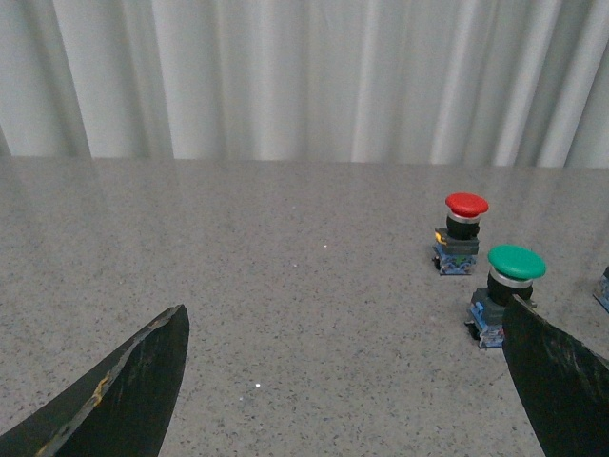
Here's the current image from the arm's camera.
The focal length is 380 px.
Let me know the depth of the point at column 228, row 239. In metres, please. 0.44 metres
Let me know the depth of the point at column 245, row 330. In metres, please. 0.31 metres
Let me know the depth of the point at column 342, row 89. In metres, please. 0.63 metres
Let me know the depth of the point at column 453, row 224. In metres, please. 0.36 metres
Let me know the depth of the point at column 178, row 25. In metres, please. 0.58 metres
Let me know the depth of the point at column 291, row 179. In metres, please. 0.61 metres
